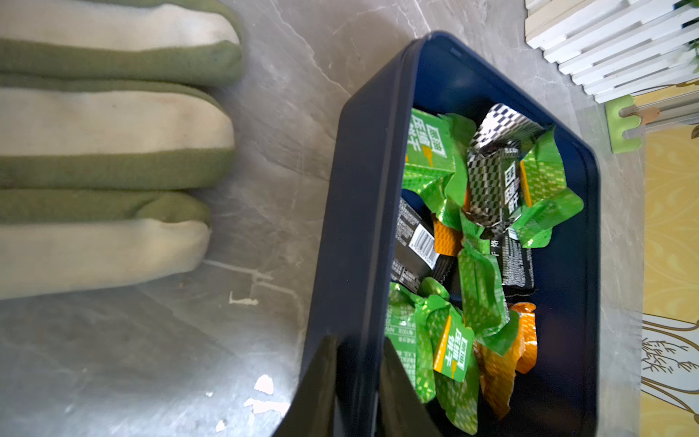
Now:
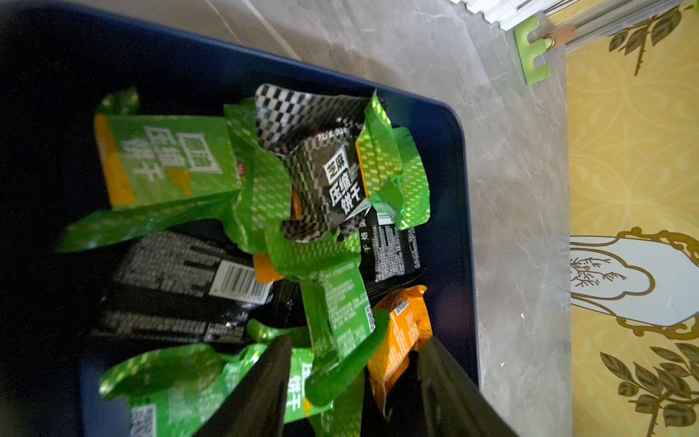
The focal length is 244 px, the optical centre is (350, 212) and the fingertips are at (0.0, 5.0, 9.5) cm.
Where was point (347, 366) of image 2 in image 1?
[499, 337]
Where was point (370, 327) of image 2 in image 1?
[507, 318]
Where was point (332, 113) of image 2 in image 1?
[521, 135]
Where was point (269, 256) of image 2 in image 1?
[459, 229]
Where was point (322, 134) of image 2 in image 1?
[507, 149]
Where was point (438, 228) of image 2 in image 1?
[551, 257]
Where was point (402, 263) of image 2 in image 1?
[523, 276]
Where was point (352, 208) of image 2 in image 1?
[513, 211]
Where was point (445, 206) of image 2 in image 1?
[562, 239]
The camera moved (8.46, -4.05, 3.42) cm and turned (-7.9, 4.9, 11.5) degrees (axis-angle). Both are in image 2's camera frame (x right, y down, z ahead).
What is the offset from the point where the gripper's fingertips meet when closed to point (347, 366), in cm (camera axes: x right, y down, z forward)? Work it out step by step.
In image 1: (499, 337)
Lens distortion: small
Without the rotation = (499, 337) rotated by (7.9, -4.9, -11.5) degrees = (482, 266)
Parallax in x = 482 - 347 = 135 px
Pixels from centre = 482 - 350 = 132 px
Depth = (focal length * move right - pixels from centre * move ahead) / parallax = (244 * 8.46 - 132 * 3.42) / 135 = (2064.24 - 451.44) / 135 = 1612.8 / 135 = 11.9 cm
Right of the camera ≈ -0.2 cm
Down from the camera ≈ 7.0 cm
Offset = (right, down, depth) - fingertips = (-0.2, 7.0, 11.9) - (0.0, 5.0, 9.5) = (-0.2, 2.0, 2.4) cm
Would the fingertips close on that exact spot? no
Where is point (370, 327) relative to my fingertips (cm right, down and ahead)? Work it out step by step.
In image 1: (507, 318)
Lens distortion: small
Without the rotation = (507, 318) rotated by (7.9, -4.9, -11.5) degrees = (487, 248)
Parallax in x = 487 - 370 = 117 px
Pixels from centre = 487 - 350 = 137 px
Depth = (focal length * move right - pixels from centre * move ahead) / parallax = (244 * 8.46 - 137 * 3.42) / 117 = (2064.24 - 468.54) / 117 = 1595.7 / 117 = 13.6 cm
Right of the camera ≈ 1.1 cm
Down from the camera ≈ 6.0 cm
Offset = (right, down, depth) - fingertips = (1.1, 6.0, 13.6) - (0.0, 5.0, 9.5) = (1.1, 1.0, 4.1) cm
Would the fingertips close on that exact spot? no
